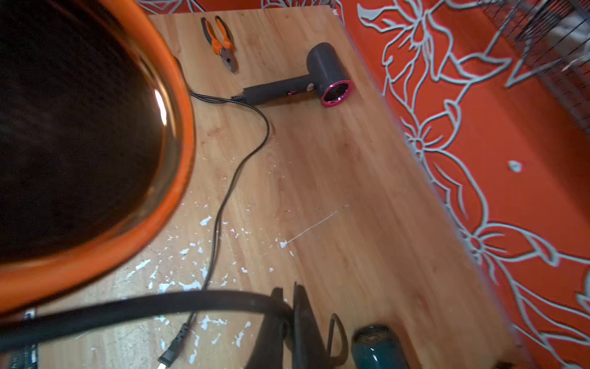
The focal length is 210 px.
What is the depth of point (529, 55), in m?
0.31
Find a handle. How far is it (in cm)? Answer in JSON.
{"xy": [259, 94], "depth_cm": 43.0}
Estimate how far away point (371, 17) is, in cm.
53.9
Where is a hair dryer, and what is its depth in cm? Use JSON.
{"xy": [326, 80], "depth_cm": 43.6}
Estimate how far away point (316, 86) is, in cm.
45.6
